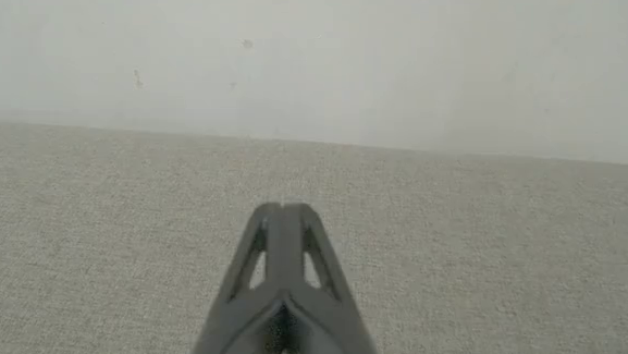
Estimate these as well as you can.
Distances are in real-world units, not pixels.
Now find how far the point at (251, 117) is from the point at (463, 301). A rough figure will do.
Answer:
~372 millimeters
Which of these two is further from the camera: the point at (111, 351), the point at (574, 46)?
Answer:
the point at (574, 46)
Roughly how far is the point at (325, 123) from the point at (574, 46) in the actual scene? A rough figure will do.
Answer:
~263 millimeters
Looking at this photo, what's the depth of the point at (251, 117)? A rough figure will do.
Answer:
~611 millimeters
What distance is there between the point at (356, 38) and the point at (111, 351)? A rough figure will do.
Answer:
~394 millimeters
How much distance separates the camera from the point at (325, 123)? A rough figure will do.
Answer:
~608 millimeters
